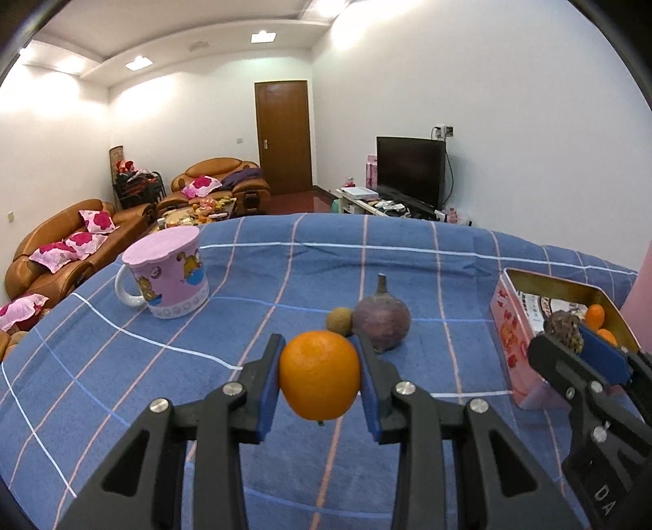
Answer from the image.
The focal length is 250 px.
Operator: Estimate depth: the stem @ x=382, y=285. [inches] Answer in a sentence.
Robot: The stem @ x=382, y=285 appears at a camera distance of 8.3 in.
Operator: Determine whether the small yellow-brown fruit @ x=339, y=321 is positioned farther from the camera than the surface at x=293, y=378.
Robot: yes
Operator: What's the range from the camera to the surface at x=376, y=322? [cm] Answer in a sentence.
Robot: In camera coordinates, the surface at x=376, y=322 has a depth of 19.1 cm.
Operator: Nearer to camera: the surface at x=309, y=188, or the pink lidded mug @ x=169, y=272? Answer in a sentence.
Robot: Of the surface at x=309, y=188 and the pink lidded mug @ x=169, y=272, the shallower in depth is the pink lidded mug @ x=169, y=272.
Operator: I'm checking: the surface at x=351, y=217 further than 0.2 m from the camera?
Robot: yes
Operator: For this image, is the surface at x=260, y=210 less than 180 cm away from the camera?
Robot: no
